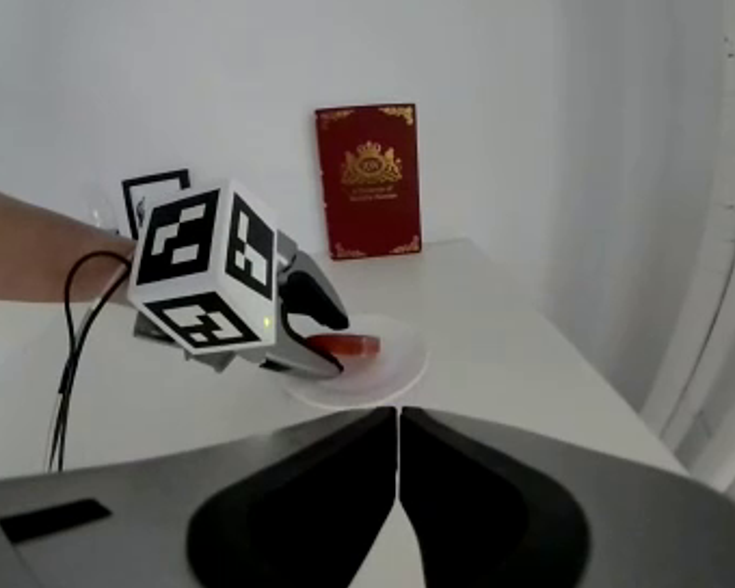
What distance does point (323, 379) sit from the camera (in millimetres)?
312

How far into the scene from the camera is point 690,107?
455mm

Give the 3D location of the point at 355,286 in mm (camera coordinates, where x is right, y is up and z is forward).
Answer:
(-19, 11, 505)

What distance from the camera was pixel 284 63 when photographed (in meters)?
0.48

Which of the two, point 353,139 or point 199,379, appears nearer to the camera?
point 199,379

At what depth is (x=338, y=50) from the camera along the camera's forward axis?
47.8 centimetres

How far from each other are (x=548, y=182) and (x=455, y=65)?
11.98 inches

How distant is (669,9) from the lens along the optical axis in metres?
0.38

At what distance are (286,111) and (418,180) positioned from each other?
26.8 centimetres

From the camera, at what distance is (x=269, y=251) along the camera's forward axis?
21.0cm

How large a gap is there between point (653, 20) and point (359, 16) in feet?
2.19

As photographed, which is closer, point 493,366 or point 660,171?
point 493,366

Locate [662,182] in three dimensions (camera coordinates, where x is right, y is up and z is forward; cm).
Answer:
(71.7, 25.5, 57.9)

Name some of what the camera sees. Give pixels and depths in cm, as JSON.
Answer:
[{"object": "plate", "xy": [383, 377], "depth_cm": 31.3}]

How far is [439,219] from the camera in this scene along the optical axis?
0.62 metres

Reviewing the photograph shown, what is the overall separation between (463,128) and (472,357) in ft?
1.43

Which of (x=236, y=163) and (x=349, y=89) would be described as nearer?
(x=349, y=89)

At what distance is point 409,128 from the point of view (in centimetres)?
50.0
